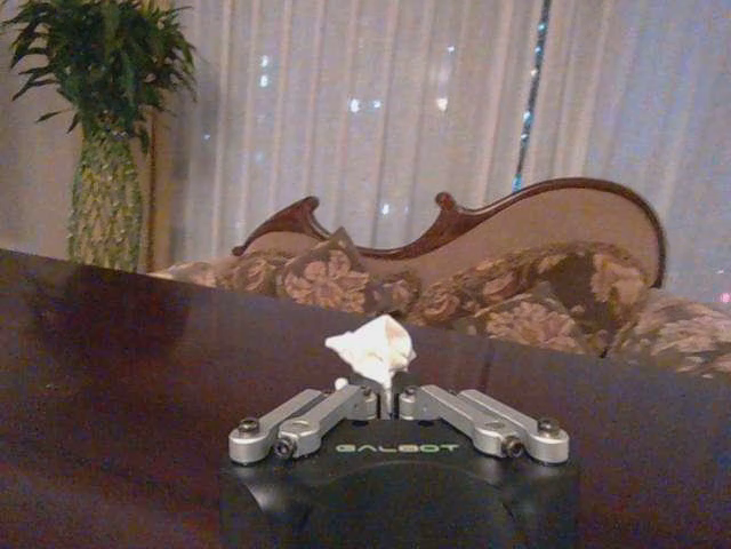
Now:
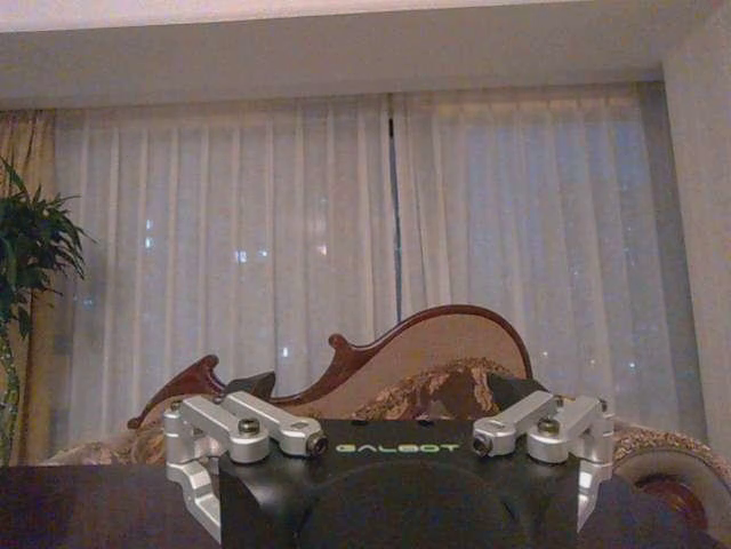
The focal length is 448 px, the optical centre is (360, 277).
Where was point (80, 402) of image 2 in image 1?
[194, 224]
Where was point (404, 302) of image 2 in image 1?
[528, 167]
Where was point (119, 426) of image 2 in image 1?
[226, 249]
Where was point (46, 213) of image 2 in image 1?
[160, 25]
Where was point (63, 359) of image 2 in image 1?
[180, 182]
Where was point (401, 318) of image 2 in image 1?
[520, 185]
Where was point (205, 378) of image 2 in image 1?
[304, 218]
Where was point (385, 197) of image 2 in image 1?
[530, 36]
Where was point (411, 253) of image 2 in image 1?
[547, 111]
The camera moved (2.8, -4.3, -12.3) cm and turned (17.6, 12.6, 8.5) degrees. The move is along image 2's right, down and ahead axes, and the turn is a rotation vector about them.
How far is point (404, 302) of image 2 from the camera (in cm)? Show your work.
In image 1: (528, 167)
Lens distortion: small
Corrected for the turn = (528, 167) rotated by (-17.6, -12.6, -8.5) degrees = (412, 294)
Parallax in x = 412 - 404 = 8 px, too small to triangulate
Depth ≈ 259.3 cm
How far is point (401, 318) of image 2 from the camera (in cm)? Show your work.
In image 1: (520, 185)
Lens distortion: small
Corrected for the turn = (520, 185) rotated by (-17.6, -12.6, -8.5) degrees = (409, 311)
Parallax in x = 409 - 401 = 8 px, too small to triangulate
Depth ≈ 256.5 cm
